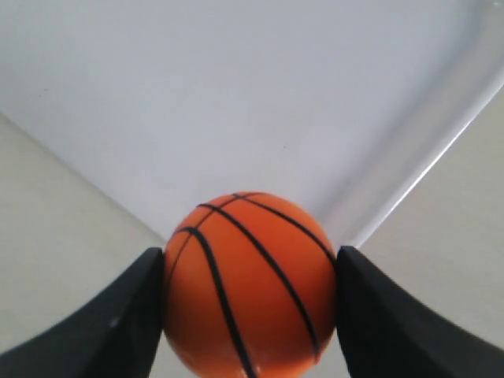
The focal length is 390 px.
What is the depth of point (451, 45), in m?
0.179
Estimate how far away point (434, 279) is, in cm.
19.1
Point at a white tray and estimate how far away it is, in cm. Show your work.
Location: (320, 104)
Endpoints: (16, 122), (468, 122)
Span in pixels = 468 - 16 = 452 px
Physical span ≈ 22.4 cm
Distance from the camera = focal length * physical span / span in pixels = 390 * 22.4 / 452 = 19.3 cm
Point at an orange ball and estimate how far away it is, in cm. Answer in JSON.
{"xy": [250, 276], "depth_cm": 9.7}
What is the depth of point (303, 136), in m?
0.190
